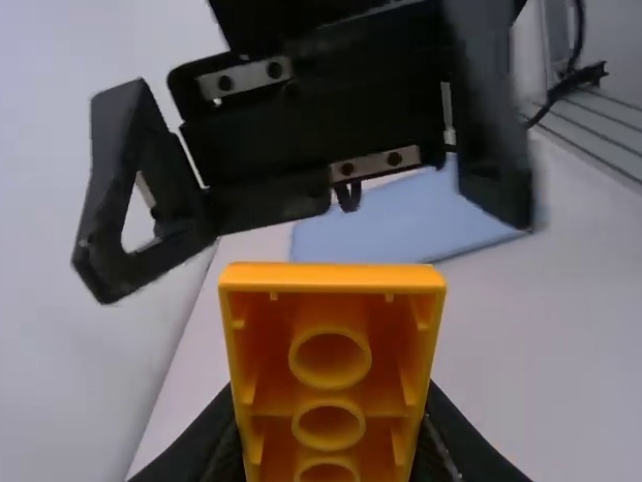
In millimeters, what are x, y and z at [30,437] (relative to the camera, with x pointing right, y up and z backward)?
(-279, -188, -387)

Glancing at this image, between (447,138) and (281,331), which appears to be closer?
(281,331)

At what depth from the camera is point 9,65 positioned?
51.5 centimetres

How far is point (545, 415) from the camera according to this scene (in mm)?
332

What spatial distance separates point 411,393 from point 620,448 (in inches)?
12.88

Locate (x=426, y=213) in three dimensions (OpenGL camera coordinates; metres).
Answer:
(0.172, 0.045, -0.657)

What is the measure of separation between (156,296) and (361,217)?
36.8 cm

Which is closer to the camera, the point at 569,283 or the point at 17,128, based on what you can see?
the point at 569,283

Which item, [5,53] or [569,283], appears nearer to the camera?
[569,283]

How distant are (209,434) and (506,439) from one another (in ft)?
1.126

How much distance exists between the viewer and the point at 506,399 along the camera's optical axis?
35.6cm

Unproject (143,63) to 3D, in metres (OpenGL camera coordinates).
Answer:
(-0.344, 0.344, -0.782)

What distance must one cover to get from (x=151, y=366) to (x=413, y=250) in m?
0.410

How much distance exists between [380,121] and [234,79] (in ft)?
0.189

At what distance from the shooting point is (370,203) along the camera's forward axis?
761 mm

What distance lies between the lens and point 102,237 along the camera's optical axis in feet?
0.317

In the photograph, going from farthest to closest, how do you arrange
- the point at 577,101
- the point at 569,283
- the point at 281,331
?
the point at 577,101
the point at 569,283
the point at 281,331

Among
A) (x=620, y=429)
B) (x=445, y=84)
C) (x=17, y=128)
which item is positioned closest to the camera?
(x=445, y=84)

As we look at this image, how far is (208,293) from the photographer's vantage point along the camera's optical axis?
0.713 m

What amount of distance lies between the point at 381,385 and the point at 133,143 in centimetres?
9.8

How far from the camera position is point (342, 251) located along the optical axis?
0.656 metres

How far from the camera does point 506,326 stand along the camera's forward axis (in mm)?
422

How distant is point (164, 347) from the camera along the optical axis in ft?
2.015
